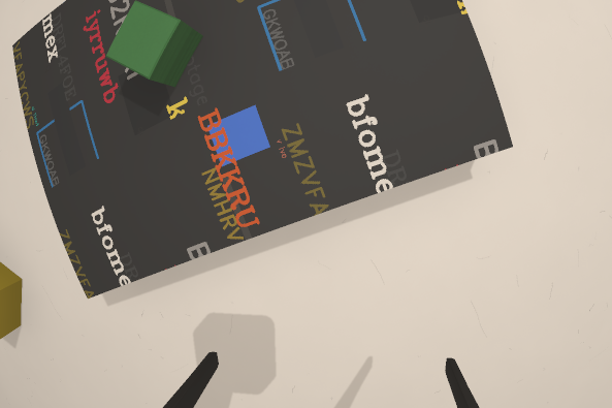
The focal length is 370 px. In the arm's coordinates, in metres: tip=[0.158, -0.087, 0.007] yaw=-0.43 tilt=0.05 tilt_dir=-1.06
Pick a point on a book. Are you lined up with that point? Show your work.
Book: at (256, 98)
Spot straight below the gripper: (335, 281)
Offset right in the picture ≈ -0.030 m
Offset up in the picture ≈ 0.090 m
Picture right, in the arm's axes = (cos(yaw), sin(yaw)) = (cos(-0.43), sin(-0.43)) = (0.909, -0.417)
Picture up, in the arm's axes = (-sin(yaw), cos(yaw)) = (0.417, 0.909)
Move = offset right × picture right + offset up × picture up = -0.030 × (0.909, -0.417) + 0.090 × (0.417, 0.909) = (0.010, 0.094) m
Target = tip + move = (0.158, -0.087) + (0.010, 0.094) = (0.168, 0.007) m
Distance to move = √(0.010² + 0.094²) = 0.095 m
Lined up (within 0.02 m)? 0.095 ≥ 0.02, so no
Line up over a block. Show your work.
Block: at (154, 44)
Spot straight below the gripper: (335, 281)
Offset right in the picture ≈ -0.064 m
Offset up in the picture ≈ 0.110 m
Picture right, in the arm's axes = (cos(yaw), sin(yaw)) = (cos(-0.43), sin(-0.43)) = (0.909, -0.417)
Picture up, in the arm's axes = (-sin(yaw), cos(yaw)) = (0.417, 0.909)
Move = offset right × picture right + offset up × picture up = -0.064 × (0.909, -0.417) + 0.110 × (0.417, 0.909) = (-0.012, 0.127) m
Target = tip + move = (0.158, -0.087) + (-0.012, 0.127) = (0.146, 0.040) m
Distance to move = √((-0.012)² + 0.127²) = 0.128 m
Lined up already (within 0.02 m)? 0.128 ≥ 0.02, so no
